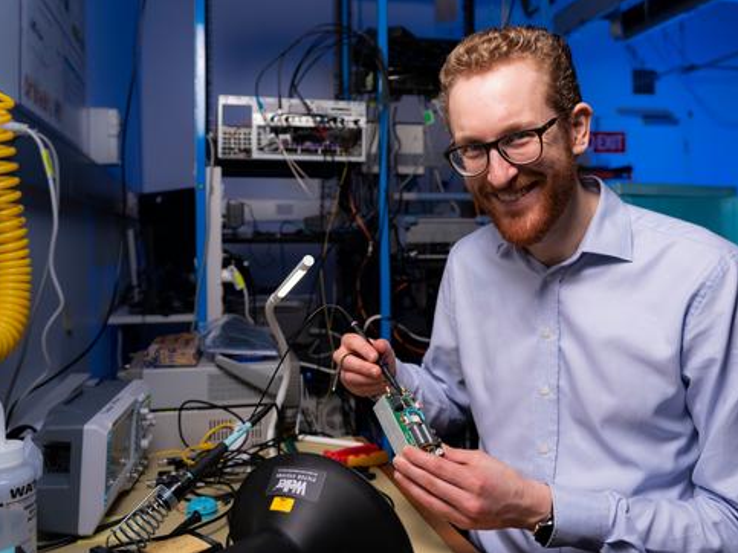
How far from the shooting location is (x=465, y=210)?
2.71 meters

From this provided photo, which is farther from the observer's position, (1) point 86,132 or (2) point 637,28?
(2) point 637,28

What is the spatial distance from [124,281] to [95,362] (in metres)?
0.53

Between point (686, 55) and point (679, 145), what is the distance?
0.72 meters

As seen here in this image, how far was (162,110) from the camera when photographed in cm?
341

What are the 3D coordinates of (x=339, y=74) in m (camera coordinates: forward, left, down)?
(2.92, 0.14, -1.03)

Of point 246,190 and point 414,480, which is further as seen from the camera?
point 246,190

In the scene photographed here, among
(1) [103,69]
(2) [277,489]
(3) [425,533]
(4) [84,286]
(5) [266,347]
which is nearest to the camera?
(2) [277,489]

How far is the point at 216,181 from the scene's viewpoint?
191cm

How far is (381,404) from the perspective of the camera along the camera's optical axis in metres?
0.82

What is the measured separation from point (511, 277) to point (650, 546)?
0.50 m

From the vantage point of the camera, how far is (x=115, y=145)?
2295 mm

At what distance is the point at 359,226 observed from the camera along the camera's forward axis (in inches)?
83.5

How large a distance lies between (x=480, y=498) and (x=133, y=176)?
2.97 meters

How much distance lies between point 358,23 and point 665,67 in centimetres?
246

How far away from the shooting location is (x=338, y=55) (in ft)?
10.1

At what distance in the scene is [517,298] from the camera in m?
1.04

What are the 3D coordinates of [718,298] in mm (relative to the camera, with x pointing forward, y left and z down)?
(818, -526, 33)

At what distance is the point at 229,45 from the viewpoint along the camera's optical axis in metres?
3.52

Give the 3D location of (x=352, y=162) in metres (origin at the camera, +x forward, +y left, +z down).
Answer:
(2.09, 0.06, -0.42)

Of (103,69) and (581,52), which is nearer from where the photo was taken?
(103,69)

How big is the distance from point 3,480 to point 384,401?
18.8 inches

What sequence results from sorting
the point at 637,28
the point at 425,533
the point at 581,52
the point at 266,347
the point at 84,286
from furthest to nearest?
the point at 581,52 → the point at 637,28 → the point at 84,286 → the point at 266,347 → the point at 425,533
